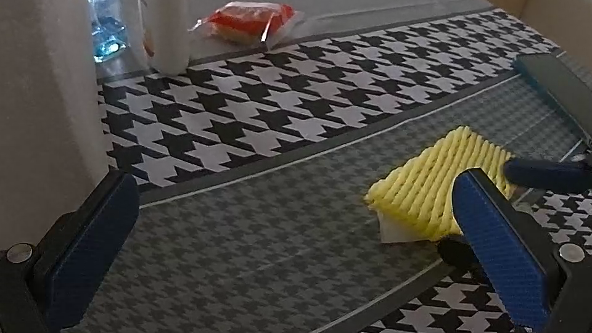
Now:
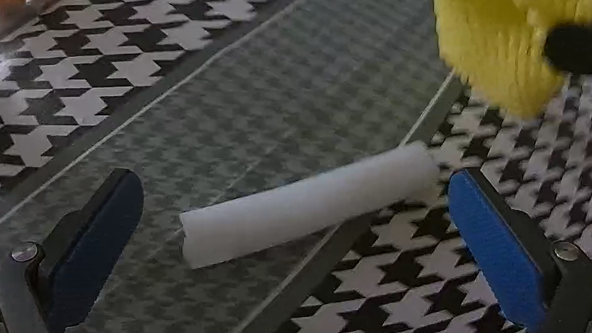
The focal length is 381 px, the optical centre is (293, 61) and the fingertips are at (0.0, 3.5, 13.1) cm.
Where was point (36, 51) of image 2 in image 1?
[263, 78]
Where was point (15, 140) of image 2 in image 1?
[246, 134]
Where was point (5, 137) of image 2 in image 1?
[237, 129]
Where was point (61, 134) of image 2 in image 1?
[288, 140]
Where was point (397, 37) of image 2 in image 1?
[520, 140]
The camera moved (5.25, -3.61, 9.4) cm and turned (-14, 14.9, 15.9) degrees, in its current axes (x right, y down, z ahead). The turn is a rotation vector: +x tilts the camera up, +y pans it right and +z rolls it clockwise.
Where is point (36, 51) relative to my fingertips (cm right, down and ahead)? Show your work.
Match in image 1: (263, 78)
Lens distortion: too large to triangulate
Estimated depth ≈ 19.8 cm
Right of the camera ≈ -16.1 cm
Down from the camera ≈ -0.6 cm
From the fingertips = (right, down, depth) - fingertips = (-16.1, -0.6, 19.8) - (0.0, 3.5, 13.1) = (-16.1, -4.1, 6.7) cm
Between the fingers? no
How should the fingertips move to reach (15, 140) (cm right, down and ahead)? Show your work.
Match in image 1: (246, 134)
Lens distortion: too large to triangulate
Estimated depth ≈ 15.5 cm
Right of the camera ≈ -14.4 cm
Down from the camera ≈ 4.1 cm
From the fingertips = (right, down, depth) - fingertips = (-14.4, 4.1, 15.5) - (0.0, 3.5, 13.1) = (-14.4, 0.6, 2.4) cm
Between the fingers? no
